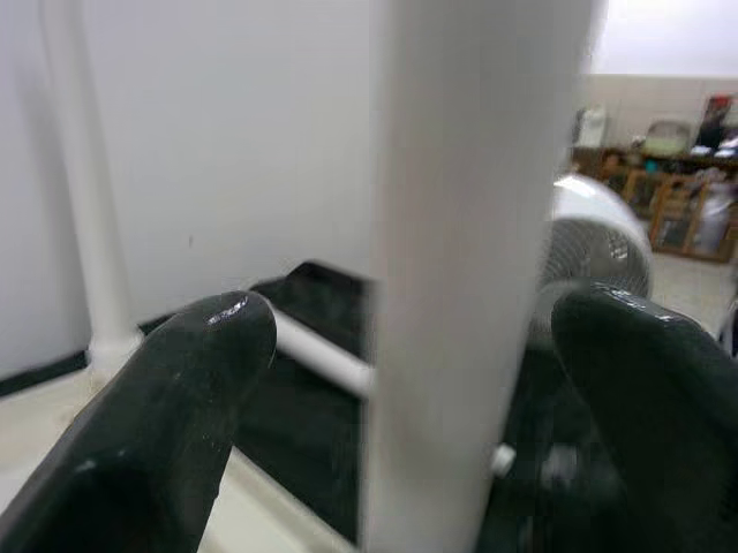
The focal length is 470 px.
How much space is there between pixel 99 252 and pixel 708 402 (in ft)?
1.705

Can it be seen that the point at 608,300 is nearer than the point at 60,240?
Yes

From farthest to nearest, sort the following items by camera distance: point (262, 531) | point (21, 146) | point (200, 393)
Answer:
point (21, 146) > point (262, 531) > point (200, 393)

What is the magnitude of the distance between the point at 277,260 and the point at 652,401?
68.7 cm

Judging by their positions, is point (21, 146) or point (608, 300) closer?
point (608, 300)

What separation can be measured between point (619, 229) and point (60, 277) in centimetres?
60.2

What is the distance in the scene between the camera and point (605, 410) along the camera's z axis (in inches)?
3.22

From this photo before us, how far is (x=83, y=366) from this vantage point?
495 millimetres

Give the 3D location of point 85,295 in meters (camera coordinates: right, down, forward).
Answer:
(-0.298, 0.022, 0.486)

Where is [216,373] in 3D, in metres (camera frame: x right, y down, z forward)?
(-0.024, 0.015, 0.071)

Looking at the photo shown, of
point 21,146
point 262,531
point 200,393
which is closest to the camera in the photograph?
point 200,393

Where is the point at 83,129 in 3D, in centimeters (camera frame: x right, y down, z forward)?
(-25.3, -12.7, 40.9)

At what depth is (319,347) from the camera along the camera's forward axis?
0.496m

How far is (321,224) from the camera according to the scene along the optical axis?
0.781 m

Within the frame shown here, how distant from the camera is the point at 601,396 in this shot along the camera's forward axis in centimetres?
8.3

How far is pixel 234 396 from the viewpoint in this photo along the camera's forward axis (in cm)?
7.7

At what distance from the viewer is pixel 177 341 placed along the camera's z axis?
7.1cm

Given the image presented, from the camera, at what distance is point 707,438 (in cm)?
6.0

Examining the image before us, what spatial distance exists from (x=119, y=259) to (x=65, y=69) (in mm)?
184

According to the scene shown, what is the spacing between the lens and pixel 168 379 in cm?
6.4

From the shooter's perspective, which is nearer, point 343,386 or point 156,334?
point 156,334

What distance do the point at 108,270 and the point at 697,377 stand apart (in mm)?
525
